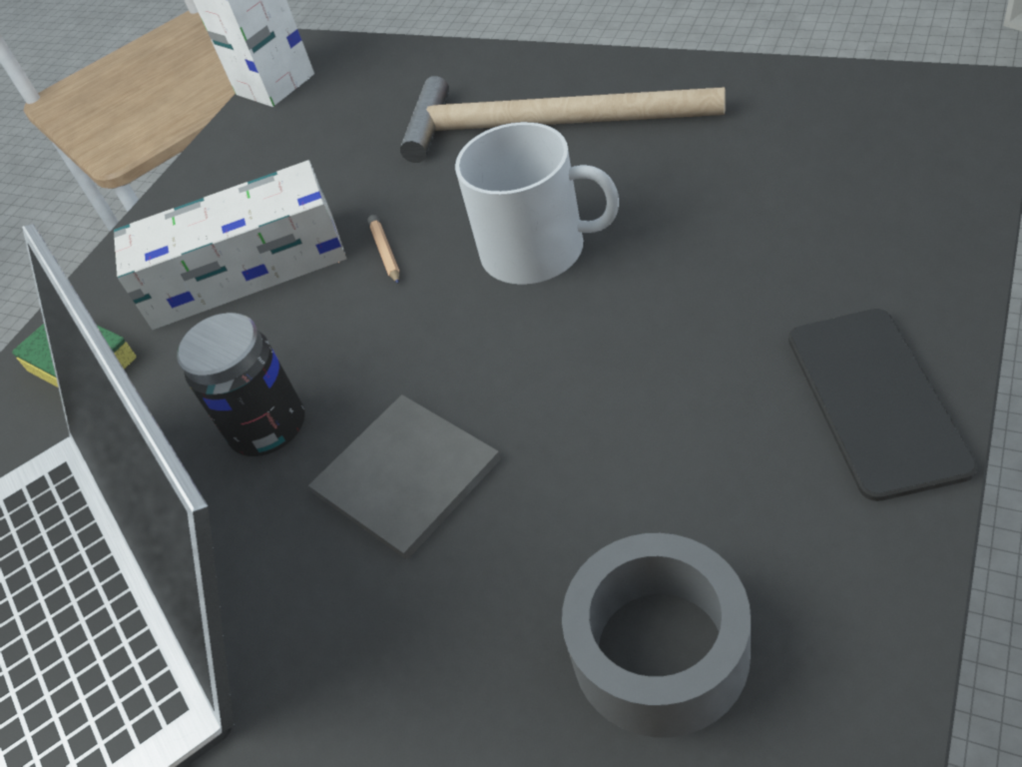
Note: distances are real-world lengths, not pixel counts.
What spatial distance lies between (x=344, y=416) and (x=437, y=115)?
0.367 m

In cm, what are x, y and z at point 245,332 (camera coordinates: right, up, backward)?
(-19.2, 3.7, -70.2)

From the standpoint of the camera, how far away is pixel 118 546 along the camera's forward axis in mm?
713

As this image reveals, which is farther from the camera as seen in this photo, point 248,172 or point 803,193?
point 248,172

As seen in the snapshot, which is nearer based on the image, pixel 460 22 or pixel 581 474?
pixel 581 474

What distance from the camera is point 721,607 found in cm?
55.8

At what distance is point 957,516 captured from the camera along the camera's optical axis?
2.033 ft

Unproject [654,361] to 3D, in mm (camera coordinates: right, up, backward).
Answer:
(110, 17, -749)

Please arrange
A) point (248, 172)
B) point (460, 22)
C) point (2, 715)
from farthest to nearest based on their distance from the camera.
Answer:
point (460, 22)
point (248, 172)
point (2, 715)

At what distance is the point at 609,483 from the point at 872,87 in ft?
1.638

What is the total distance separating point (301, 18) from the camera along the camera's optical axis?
291.6cm

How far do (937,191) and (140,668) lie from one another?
0.713 meters

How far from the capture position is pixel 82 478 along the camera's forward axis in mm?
763

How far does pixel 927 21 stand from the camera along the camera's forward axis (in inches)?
91.65

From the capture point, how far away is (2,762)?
0.618 metres

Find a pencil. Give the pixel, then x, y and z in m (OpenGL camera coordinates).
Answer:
(383, 248), at (-0.115, 0.122, -0.881)

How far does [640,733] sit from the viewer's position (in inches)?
22.28

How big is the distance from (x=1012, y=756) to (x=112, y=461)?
3.871 feet
